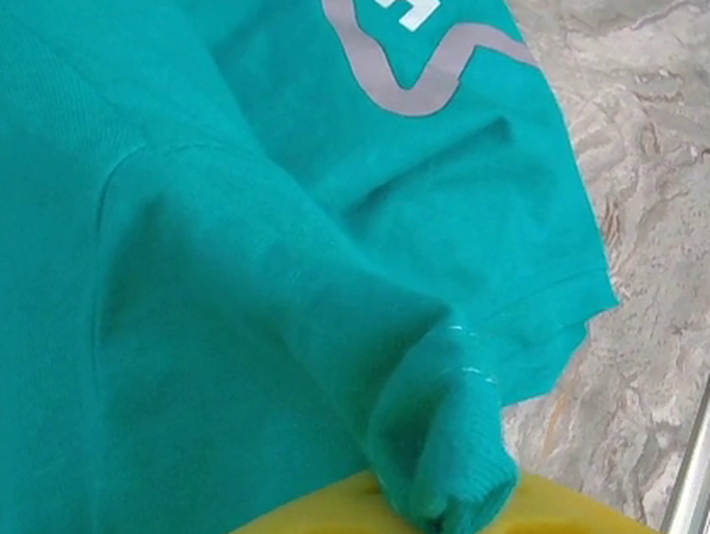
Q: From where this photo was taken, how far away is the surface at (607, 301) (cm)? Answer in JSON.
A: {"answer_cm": 24.1}
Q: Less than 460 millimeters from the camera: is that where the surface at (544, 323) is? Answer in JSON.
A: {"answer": true}
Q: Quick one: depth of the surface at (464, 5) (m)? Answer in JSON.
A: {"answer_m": 0.234}
